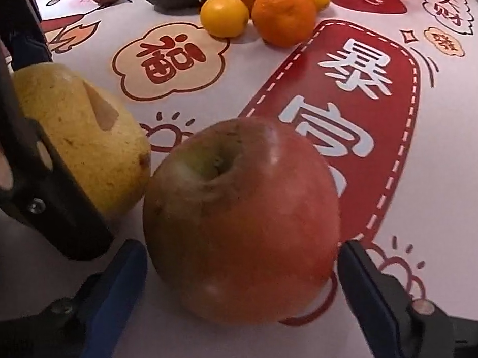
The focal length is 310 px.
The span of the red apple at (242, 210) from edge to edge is 2.2 inches.
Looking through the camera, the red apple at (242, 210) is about 3.0 inches away.
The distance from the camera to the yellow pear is 3.7 inches.
